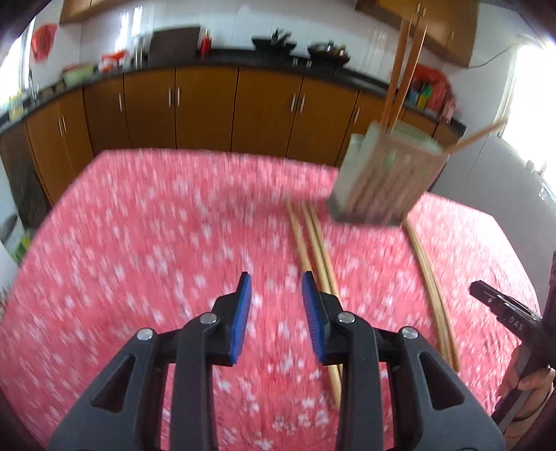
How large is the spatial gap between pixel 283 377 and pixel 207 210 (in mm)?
206

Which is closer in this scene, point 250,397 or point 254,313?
point 250,397

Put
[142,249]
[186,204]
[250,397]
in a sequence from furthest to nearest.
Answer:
[186,204], [142,249], [250,397]

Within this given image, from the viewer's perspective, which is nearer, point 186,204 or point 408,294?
point 408,294

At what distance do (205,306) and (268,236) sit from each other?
108 mm

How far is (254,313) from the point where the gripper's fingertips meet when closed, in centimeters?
6.8

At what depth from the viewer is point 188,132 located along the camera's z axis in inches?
47.72

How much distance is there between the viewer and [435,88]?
3.903 ft

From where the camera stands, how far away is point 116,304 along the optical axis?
150 mm

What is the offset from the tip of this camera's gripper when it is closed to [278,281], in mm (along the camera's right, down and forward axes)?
(1, 19, 77)

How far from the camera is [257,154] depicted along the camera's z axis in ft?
4.624

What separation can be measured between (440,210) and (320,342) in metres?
0.495

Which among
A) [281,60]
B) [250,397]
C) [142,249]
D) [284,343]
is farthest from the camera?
[281,60]

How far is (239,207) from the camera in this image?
10.68 inches

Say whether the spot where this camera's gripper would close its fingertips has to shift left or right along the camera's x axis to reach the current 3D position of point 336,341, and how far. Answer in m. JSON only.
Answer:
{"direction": "right", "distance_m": 0.022}

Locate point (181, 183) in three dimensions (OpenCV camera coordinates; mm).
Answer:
(-140, -63, 285)

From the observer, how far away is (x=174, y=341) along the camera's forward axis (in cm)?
6.7

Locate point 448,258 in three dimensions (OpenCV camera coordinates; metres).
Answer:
(0.297, 0.056, 0.280)

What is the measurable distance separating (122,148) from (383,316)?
172.6 cm

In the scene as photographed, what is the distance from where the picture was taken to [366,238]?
27.6 cm

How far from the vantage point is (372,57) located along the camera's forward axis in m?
1.315

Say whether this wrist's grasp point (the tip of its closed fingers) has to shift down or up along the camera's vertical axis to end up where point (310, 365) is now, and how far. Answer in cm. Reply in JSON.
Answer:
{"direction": "down", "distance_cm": 8.3}

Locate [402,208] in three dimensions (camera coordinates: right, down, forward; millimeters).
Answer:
(187, -27, 280)

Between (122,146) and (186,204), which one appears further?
(122,146)

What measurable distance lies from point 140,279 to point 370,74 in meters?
2.150

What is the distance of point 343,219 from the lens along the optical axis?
285mm

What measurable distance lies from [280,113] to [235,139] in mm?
345
